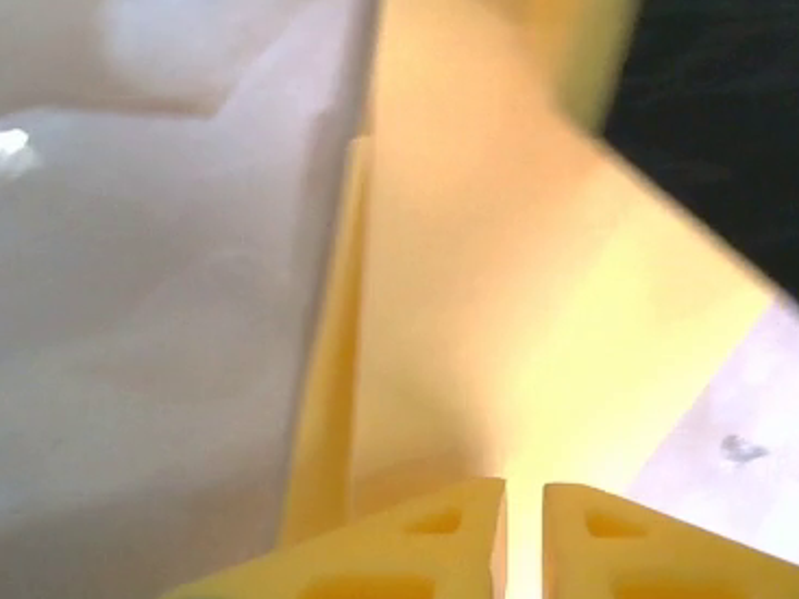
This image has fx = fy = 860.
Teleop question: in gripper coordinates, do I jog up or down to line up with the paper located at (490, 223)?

It's up.

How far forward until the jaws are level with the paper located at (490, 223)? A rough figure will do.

Around 3 cm forward.

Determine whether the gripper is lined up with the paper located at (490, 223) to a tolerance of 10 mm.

No

